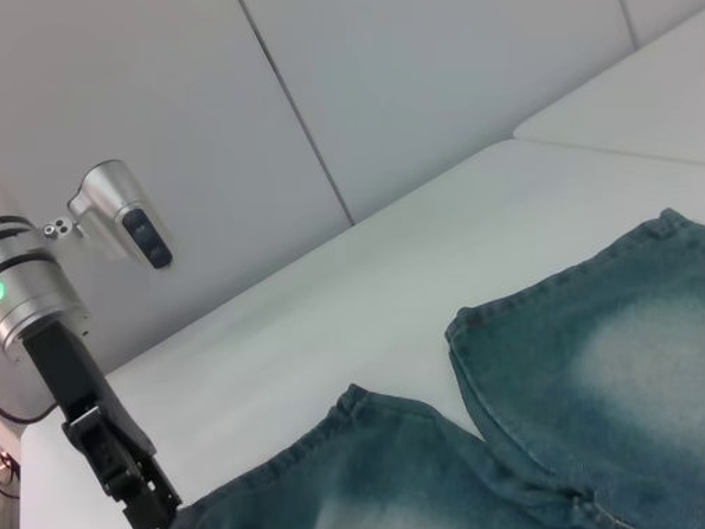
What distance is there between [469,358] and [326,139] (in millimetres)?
394

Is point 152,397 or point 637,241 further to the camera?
point 152,397

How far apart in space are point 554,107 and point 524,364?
49.2cm

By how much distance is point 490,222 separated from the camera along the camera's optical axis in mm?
747

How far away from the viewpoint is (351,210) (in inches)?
36.17

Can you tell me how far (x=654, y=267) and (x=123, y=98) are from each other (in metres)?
0.51

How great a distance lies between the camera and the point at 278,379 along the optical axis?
0.67 m

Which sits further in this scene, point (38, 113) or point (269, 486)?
point (38, 113)

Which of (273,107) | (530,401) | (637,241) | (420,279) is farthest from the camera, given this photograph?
(273,107)

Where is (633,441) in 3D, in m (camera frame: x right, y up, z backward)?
(0.141, -0.089, -0.423)

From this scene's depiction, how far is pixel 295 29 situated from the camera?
84.4cm

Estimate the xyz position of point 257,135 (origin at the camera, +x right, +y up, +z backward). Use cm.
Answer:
(-9.6, 13.1, -86.1)

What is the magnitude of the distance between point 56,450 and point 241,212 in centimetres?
29.4

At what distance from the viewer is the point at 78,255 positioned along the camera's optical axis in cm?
83.4

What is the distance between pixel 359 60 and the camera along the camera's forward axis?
2.866 feet

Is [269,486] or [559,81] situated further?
[559,81]

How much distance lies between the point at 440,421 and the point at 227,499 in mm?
152

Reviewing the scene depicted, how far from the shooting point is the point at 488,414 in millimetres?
491

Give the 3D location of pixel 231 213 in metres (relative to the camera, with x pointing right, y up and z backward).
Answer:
(-0.125, 0.053, -0.874)

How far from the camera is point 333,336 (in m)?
0.69

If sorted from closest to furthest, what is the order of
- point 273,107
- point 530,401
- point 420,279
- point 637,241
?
1. point 530,401
2. point 637,241
3. point 420,279
4. point 273,107

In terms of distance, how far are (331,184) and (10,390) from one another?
1.274 ft

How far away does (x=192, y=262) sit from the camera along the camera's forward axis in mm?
875
